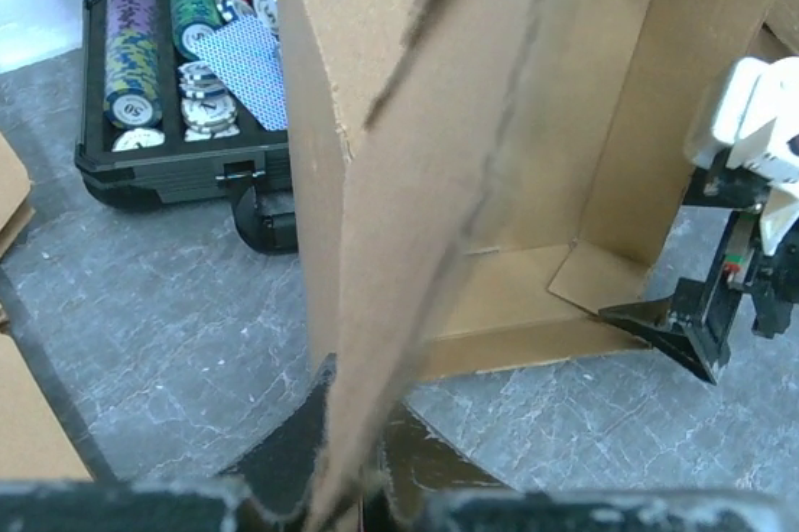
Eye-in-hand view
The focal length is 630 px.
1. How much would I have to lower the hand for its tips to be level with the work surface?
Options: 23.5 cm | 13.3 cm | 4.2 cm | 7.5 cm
23.5 cm
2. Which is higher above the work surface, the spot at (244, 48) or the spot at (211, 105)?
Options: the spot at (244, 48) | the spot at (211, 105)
the spot at (244, 48)
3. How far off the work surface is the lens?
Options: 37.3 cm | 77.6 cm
37.3 cm
